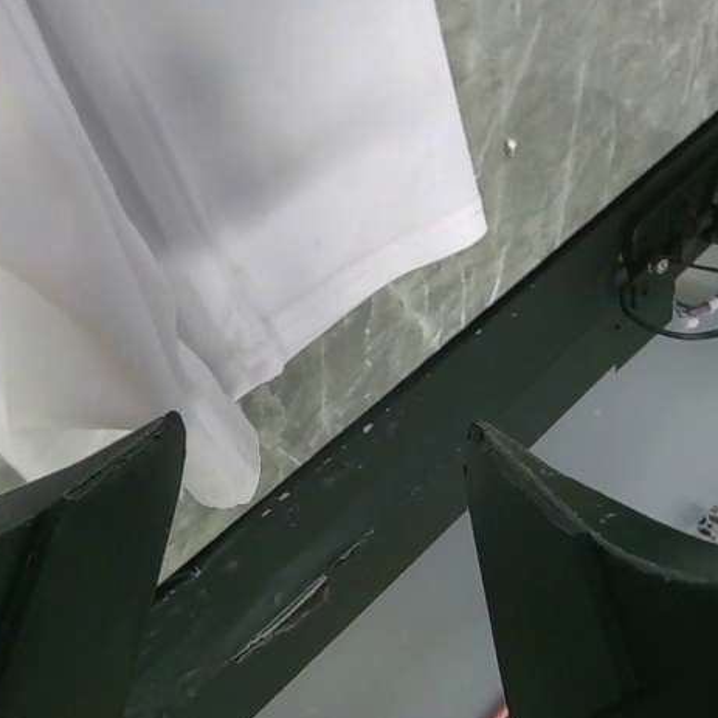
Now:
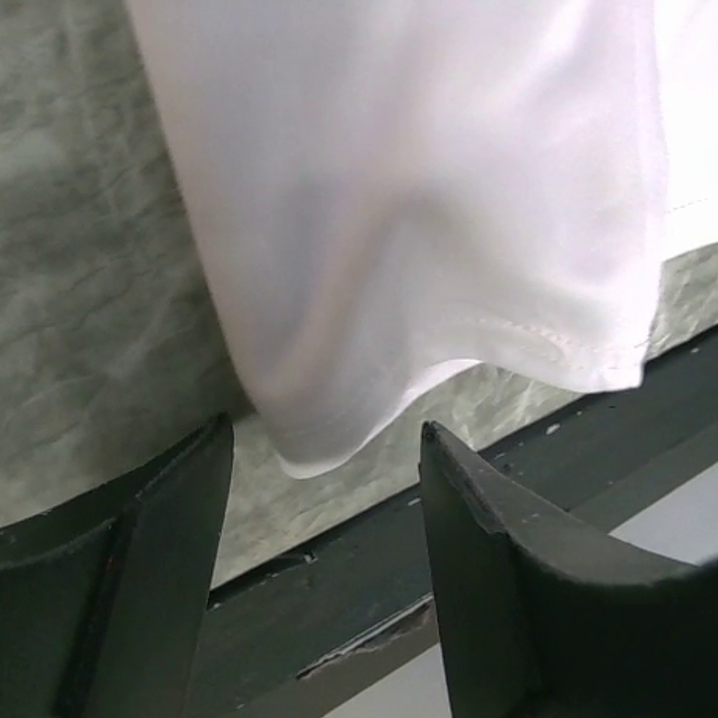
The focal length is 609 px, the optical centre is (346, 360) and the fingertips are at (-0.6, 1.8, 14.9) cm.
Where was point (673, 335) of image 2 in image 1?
[446, 329]
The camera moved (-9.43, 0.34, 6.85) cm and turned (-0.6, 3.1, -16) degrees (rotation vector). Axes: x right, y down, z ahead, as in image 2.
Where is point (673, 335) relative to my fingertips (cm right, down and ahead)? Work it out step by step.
Match in image 1: (446, 329)
Lens distortion: small
Corrected for the turn = (446, 329) rotated by (0.6, -3.1, 16) degrees = (418, 347)
Disparity in x = 418 - 673 = -255 px
Pixels from centre = 418 - 346 = 72 px
Depth = (focal length * move right - pixels from centre * move ahead) / disparity = (609 * (-9.43) - 72 * 6.85) / (-255) = (-5742.87 - 493.2) / (-255) = -6236.07 / (-255) = 24.5 cm
Right of the camera = (x - centre x) * depth / focal length = (673 - 346) * 24.5 / 609 = 13.2 cm
Down from the camera = (y - centre y) * depth / focal length = (335 - 360) * 24.5 / 609 = -1.0 cm
Offset = (right, down, depth) - fingertips = (13.2, -1.0, 24.5) - (-0.6, 1.8, 14.9) = (13.8, -2.8, 9.6) cm
Between the fingers? no
